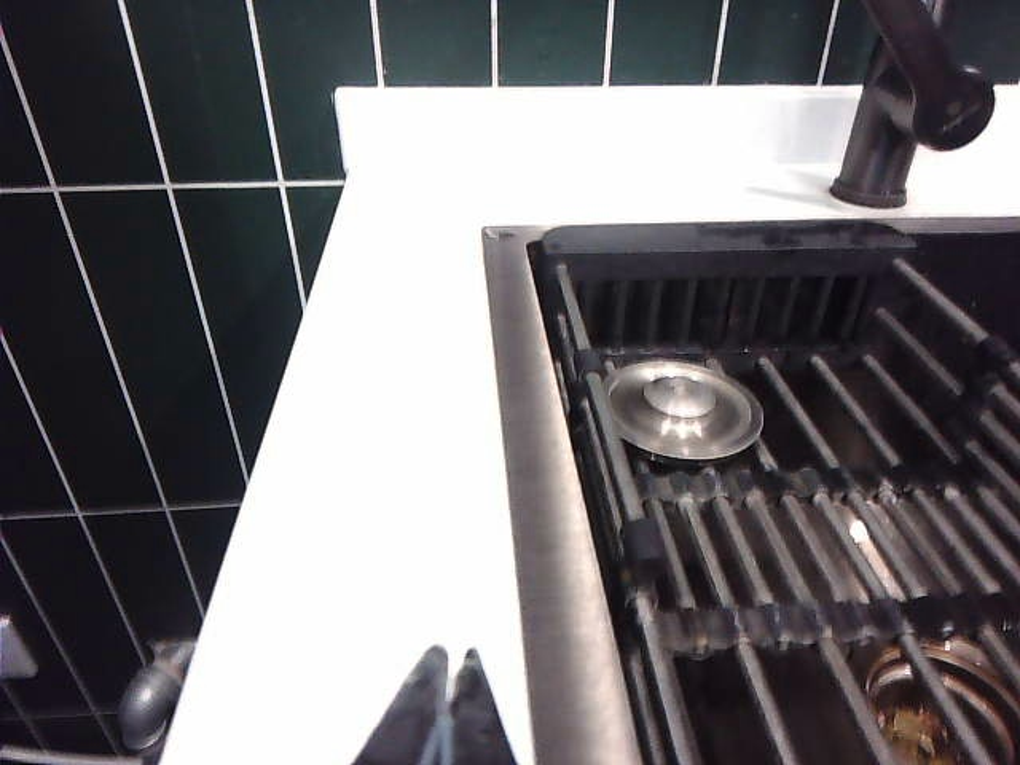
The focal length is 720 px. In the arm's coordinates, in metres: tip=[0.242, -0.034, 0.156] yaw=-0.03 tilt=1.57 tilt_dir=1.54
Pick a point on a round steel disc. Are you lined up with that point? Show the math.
Round steel disc: pixel (681, 407)
Going straight down, the gripper lands: below the picture
Error right in the picture ≈ 0.085 m
Error up in the picture ≈ 0.252 m
Picture right, in the arm's axes = (cos(yaw), sin(yaw)) = (cos(-0.03), sin(-0.03)) = (1.000, -0.030)
Picture up, in the arm's axes = (-sin(yaw), cos(yaw)) = (0.030, 1.000)
Move = error right * picture right + error up * picture up = 0.085 * (1.000, -0.030) + 0.252 * (0.030, 1.000) = (0.093, 0.249) m
New position = tip + move = (0.242, -0.034) + (0.093, 0.249) = (0.335, 0.215) m
Distance to move = sqrt(0.093^2 + 0.249^2) = 0.266 m
Lined up (within 0.02 m)? 0.266 >= 0.02, so no
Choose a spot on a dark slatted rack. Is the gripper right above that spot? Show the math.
Dark slatted rack: pixel (797, 542)
Going straight down, the gripper lands: below the picture
Error right in the picture ≈ 0.128 m
Error up in the picture ≈ 0.188 m
Picture right, in the arm's axes = (cos(yaw), sin(yaw)) = (cos(-0.03), sin(-0.03)) = (1.000, -0.030)
Picture up, in the arm's axes = (-sin(yaw), cos(yaw)) = (0.030, 1.000)
Move = error right * picture right + error up * picture up = 0.128 * (1.000, -0.030) + 0.188 * (0.030, 1.000) = (0.134, 0.184) m
New position = tip + move = (0.242, -0.034) + (0.134, 0.184) = (0.376, 0.150) m
Distance to move = sqrt(0.134^2 + 0.184^2) = 0.228 m
Lined up (within 0.02 m)? 0.228 >= 0.02, so no
